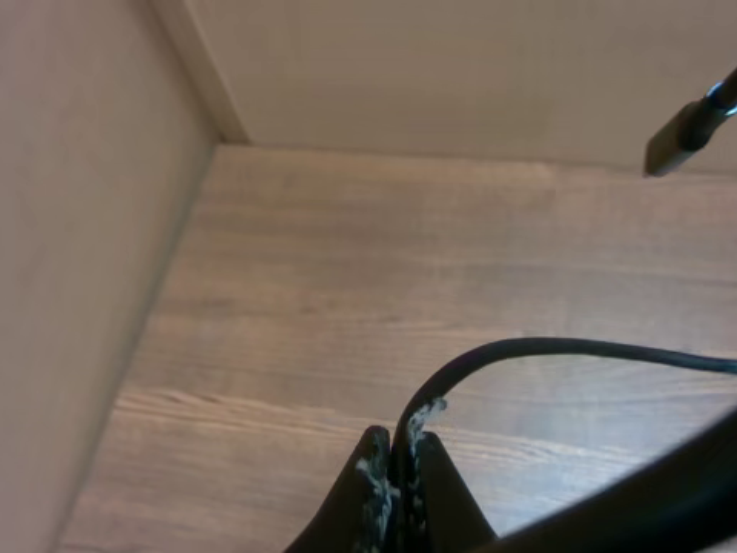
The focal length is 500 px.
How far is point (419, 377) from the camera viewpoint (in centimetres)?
57.3

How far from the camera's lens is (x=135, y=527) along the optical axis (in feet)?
1.813

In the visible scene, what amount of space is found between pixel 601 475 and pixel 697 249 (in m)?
0.308

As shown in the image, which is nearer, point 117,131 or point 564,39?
point 564,39

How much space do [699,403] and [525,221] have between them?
0.291m

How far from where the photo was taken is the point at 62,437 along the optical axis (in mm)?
575

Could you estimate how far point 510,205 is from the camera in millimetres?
660

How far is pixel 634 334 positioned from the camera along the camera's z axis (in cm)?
55.3

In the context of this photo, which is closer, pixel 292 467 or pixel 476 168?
pixel 292 467

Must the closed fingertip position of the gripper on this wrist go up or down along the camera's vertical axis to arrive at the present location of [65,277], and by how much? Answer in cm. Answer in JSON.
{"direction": "up", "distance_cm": 3.3}

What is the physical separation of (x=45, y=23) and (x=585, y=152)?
63.0 cm

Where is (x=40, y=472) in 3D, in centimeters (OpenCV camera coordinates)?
(-34.4, 20.6, 55.2)

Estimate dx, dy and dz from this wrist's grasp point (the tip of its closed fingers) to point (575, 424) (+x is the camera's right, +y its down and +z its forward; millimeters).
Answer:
(215, 126, 424)

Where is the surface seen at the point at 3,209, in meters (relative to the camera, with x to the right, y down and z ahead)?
(-0.336, -0.062, 0.488)

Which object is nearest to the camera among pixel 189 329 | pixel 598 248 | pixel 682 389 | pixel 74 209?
pixel 682 389

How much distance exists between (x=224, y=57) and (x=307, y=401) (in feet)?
1.449

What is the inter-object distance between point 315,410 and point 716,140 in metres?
0.593

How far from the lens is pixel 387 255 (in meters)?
0.655

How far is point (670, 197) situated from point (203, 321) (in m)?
0.630

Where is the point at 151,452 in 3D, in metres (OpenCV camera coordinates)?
(-0.246, 0.200, 0.588)

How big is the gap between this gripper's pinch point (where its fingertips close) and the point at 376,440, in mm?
12

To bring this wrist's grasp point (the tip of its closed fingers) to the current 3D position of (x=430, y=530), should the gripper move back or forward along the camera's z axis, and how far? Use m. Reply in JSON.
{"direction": "back", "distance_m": 0.036}

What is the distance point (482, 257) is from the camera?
2.071 ft

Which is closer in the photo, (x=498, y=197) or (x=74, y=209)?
(x=74, y=209)

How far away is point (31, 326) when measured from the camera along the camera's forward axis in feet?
1.732

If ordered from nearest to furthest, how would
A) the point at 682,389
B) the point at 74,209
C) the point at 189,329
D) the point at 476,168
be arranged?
the point at 682,389 → the point at 74,209 → the point at 189,329 → the point at 476,168

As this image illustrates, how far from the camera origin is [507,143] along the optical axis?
0.671m
